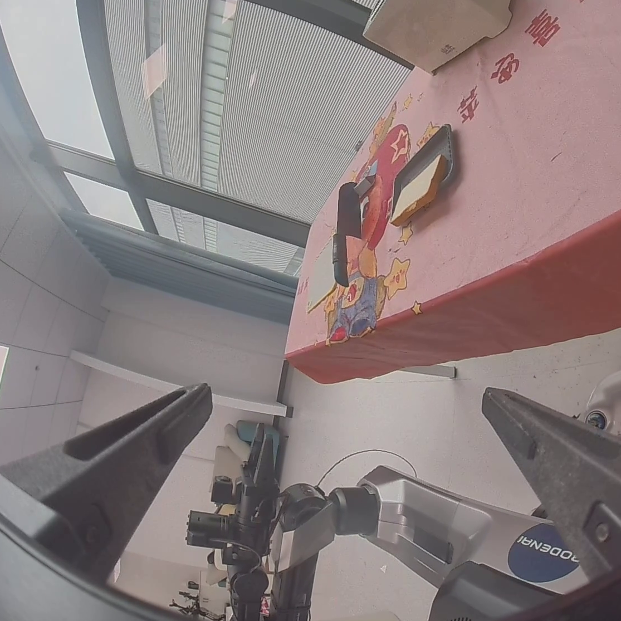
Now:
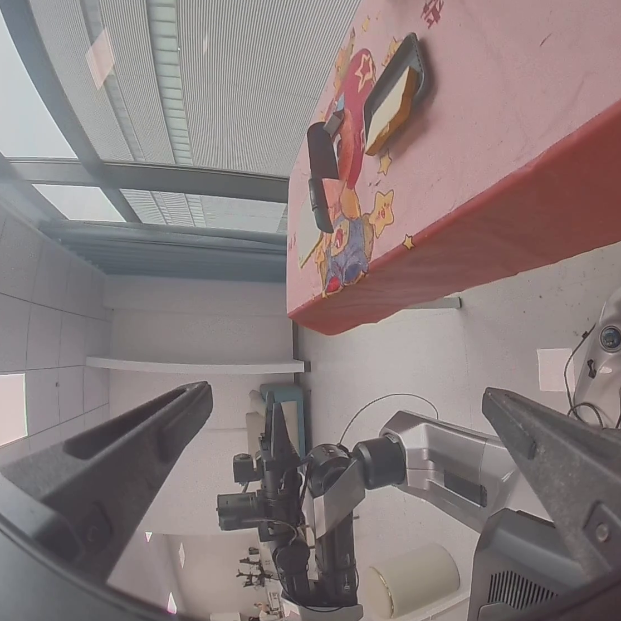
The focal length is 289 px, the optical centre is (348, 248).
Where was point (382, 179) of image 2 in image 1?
[402, 247]
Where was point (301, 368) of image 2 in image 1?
[283, 412]
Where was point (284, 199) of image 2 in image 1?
[300, 243]
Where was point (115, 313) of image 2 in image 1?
[111, 315]
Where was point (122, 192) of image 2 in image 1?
[147, 201]
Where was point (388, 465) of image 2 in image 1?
[361, 514]
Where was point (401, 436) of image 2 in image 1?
[379, 489]
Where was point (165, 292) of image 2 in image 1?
[164, 306]
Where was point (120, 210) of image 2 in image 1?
[141, 217]
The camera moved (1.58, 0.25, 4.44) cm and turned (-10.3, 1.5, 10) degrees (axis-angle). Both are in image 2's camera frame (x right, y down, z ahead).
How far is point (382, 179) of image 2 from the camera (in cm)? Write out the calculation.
Match in image 1: (402, 247)
Lens distortion: small
Corrected for the turn = (402, 247) rotated by (10.3, -1.5, -10) degrees = (390, 186)
Parallax in x = 390 - 382 = 8 px, too small to triangulate
Estimated depth ≈ 39.0 cm
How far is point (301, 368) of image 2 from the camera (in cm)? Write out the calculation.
Match in image 1: (283, 412)
Lens distortion: too large to triangulate
Estimated depth ≈ 372.9 cm
